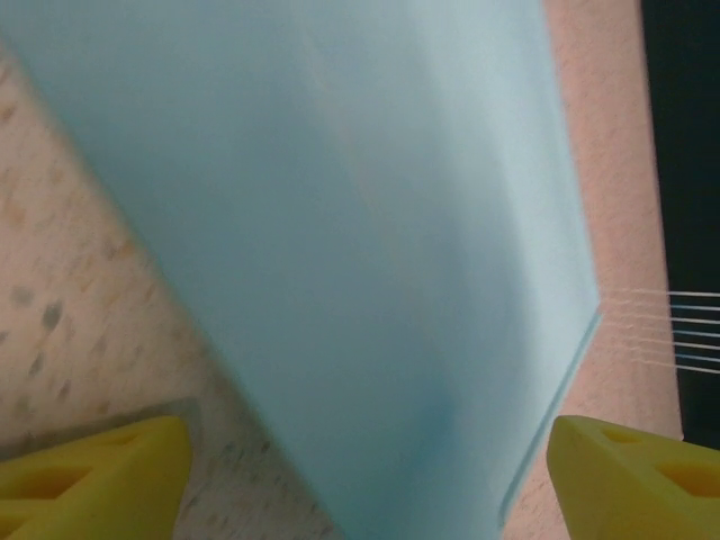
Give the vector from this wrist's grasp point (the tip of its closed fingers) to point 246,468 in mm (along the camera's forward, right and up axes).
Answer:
(20, -31, -15)

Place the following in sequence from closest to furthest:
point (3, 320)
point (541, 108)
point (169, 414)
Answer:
point (3, 320), point (169, 414), point (541, 108)

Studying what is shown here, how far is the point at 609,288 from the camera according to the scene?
32.6 cm

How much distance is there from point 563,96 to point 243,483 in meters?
0.25

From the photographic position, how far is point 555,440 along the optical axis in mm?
91

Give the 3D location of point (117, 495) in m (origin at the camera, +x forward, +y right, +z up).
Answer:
(0.069, -0.039, -0.035)

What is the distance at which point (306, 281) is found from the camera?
4.85 inches

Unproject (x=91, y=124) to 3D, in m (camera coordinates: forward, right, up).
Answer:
(0.085, -0.053, 0.029)

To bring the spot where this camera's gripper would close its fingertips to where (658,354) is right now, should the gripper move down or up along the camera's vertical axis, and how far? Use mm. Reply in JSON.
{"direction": "down", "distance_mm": 50}

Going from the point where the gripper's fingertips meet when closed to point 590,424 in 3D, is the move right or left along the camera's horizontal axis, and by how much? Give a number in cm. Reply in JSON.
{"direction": "right", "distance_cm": 4.2}

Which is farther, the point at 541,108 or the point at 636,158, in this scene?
the point at 636,158

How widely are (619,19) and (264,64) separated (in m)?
0.32

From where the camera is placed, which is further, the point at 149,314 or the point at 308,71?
the point at 308,71

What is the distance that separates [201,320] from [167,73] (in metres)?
0.06

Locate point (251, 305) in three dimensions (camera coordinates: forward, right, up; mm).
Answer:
(112, -28, -8)

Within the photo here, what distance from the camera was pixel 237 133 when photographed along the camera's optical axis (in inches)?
4.22

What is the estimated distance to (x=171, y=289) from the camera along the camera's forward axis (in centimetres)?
9.7

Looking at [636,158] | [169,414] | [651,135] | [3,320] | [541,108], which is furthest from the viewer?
[651,135]

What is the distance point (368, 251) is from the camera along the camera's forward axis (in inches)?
5.51

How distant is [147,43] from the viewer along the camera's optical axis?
0.302 ft

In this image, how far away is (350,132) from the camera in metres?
0.13

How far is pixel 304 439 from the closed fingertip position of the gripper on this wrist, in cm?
3.8

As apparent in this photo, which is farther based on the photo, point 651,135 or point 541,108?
point 651,135

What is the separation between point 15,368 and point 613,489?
0.344ft

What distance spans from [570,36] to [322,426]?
0.26 m

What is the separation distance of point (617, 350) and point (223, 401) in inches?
13.29

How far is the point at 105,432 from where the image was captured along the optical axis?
82mm
